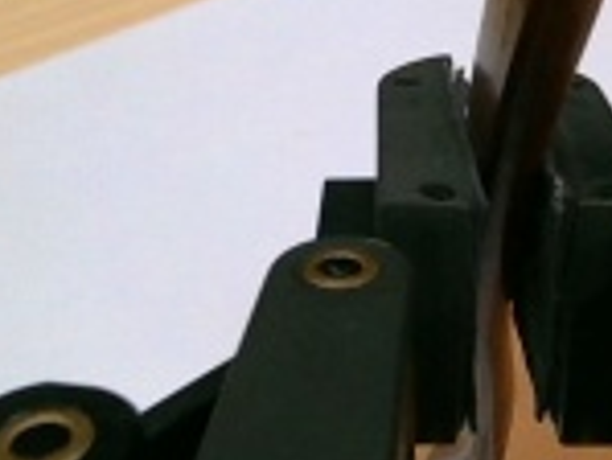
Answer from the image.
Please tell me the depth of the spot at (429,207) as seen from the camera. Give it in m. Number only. 0.081
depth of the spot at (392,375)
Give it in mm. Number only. 64
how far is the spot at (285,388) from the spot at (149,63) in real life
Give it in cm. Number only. 37.6
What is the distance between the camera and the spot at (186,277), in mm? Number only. 349
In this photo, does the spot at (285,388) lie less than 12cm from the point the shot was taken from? Yes.
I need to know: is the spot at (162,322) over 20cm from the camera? Yes.
